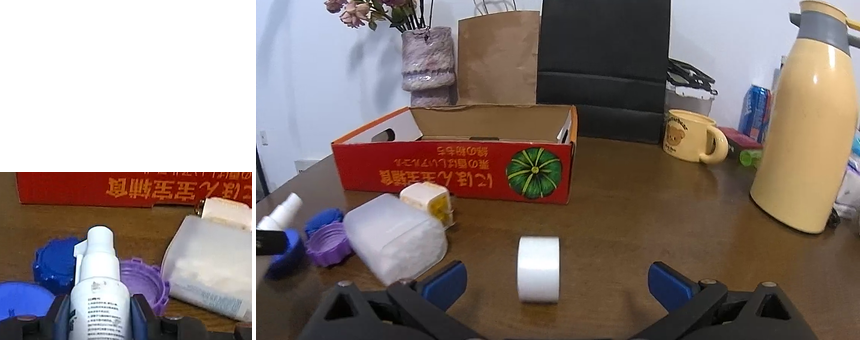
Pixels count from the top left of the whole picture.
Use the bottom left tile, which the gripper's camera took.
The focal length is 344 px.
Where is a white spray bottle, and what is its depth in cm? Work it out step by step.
Location: (101, 316)
Opposite edges: (70, 312), (129, 312)
Apparent size = 129 − 70 = 59 px
Physical size ≈ 2.4 cm
Depth = focal length × physical size / apparent size = 344 × 2.4 / 59 = 14.0 cm
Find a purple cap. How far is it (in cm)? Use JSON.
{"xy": [145, 280], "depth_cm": 22.3}
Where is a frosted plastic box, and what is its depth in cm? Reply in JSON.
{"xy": [227, 282], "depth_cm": 20.6}
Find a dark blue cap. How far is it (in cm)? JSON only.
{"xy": [55, 263], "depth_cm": 24.0}
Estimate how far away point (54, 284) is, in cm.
22.9
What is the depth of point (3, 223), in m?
0.31
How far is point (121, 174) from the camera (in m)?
0.31
